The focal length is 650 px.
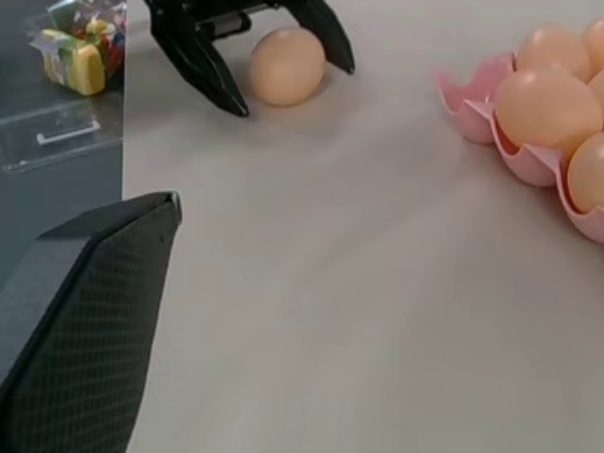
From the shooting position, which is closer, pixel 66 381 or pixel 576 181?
pixel 66 381

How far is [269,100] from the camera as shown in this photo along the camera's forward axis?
0.378 metres

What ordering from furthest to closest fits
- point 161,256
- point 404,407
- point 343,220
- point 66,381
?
1. point 343,220
2. point 404,407
3. point 161,256
4. point 66,381

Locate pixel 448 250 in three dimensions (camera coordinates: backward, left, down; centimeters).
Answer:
(-28.5, -6.5, 1.1)

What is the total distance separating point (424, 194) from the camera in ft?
1.044

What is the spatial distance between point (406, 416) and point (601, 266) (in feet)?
0.379

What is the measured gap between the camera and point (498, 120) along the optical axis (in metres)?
0.309

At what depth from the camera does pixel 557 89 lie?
286 millimetres

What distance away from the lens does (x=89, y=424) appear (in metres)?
0.075

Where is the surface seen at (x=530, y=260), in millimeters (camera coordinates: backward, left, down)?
(-276, -100, 15)

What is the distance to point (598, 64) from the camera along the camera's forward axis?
32.9 centimetres

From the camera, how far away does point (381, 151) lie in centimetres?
35.0

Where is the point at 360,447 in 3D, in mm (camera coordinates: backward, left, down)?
(-216, -19, 71)

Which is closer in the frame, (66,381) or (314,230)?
(66,381)

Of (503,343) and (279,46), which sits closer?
(503,343)

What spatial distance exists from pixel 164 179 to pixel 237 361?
0.418 feet

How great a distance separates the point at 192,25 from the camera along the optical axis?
359 mm

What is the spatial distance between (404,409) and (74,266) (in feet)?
0.566

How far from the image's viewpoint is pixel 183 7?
1.187ft

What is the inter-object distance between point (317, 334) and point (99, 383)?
18.1 centimetres

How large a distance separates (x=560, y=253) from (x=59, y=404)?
0.825 ft

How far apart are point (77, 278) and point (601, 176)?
24.1cm

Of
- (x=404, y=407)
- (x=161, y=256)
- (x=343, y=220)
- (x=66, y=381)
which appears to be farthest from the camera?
(x=343, y=220)
